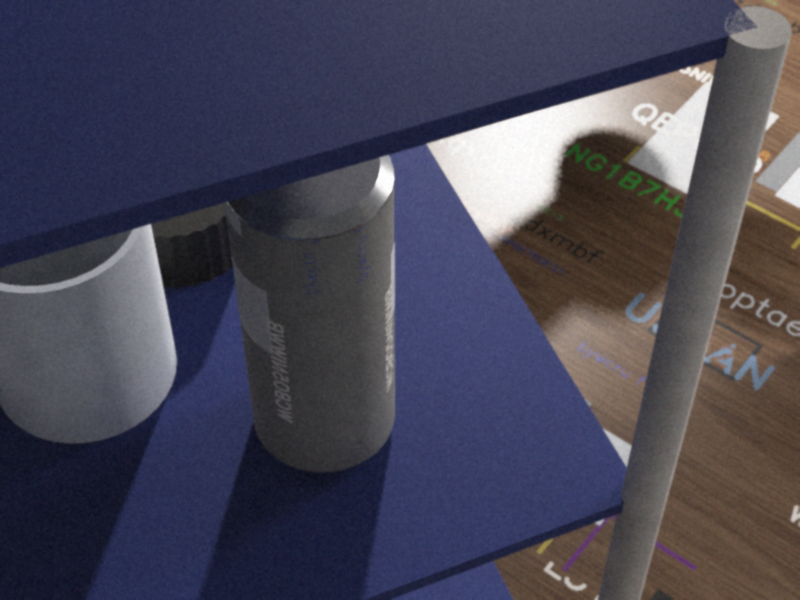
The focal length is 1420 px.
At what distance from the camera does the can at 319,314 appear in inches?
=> around 17.6 inches
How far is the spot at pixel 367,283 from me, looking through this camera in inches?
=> around 17.6 inches
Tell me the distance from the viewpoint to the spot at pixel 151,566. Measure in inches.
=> around 19.6 inches
